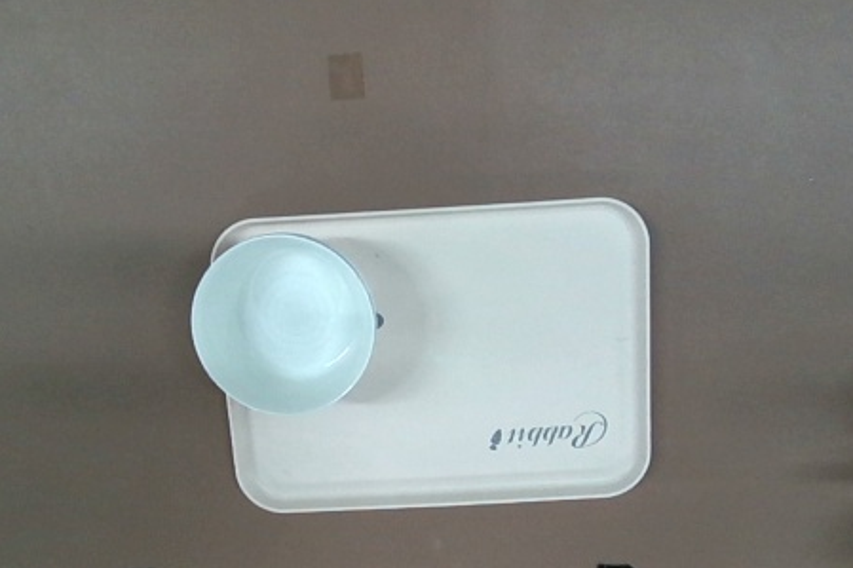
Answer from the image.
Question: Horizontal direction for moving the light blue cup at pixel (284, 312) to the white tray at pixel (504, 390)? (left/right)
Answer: right

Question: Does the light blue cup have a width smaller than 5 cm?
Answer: no

